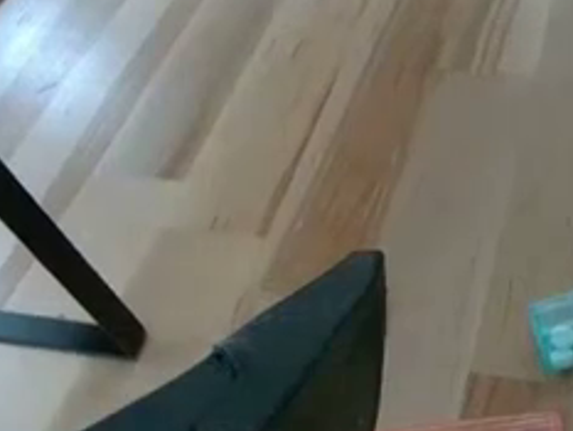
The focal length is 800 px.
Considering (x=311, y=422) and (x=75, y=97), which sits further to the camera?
(x=75, y=97)

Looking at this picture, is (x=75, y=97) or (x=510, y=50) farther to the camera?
(x=75, y=97)

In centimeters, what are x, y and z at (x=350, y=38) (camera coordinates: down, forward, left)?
(-8.2, 36.6, -2.9)

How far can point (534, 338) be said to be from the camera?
0.25m

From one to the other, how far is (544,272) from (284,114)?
13.6 cm

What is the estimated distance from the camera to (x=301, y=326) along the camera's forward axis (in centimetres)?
8.4

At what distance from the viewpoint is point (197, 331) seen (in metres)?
0.29

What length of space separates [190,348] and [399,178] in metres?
0.10

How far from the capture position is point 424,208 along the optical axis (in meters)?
0.30

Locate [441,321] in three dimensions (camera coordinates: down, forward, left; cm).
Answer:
(3.5, 26.6, -5.2)

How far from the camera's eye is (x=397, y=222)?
0.970ft

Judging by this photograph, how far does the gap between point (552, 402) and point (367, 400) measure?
0.539 ft

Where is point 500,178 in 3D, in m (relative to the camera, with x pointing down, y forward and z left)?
(-0.014, 0.293, -0.080)

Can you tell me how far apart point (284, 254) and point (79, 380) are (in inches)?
3.10

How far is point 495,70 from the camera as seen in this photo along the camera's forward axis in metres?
0.33

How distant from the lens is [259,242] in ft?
1.02

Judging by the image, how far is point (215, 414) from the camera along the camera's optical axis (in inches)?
2.63

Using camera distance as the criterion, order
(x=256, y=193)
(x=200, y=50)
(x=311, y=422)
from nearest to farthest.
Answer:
(x=311, y=422)
(x=256, y=193)
(x=200, y=50)

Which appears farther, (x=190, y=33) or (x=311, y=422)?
(x=190, y=33)

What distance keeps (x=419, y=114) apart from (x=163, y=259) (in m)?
0.11

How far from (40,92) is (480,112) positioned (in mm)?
208

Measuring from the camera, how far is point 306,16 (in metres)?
0.39

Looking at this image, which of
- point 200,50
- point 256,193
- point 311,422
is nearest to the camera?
point 311,422
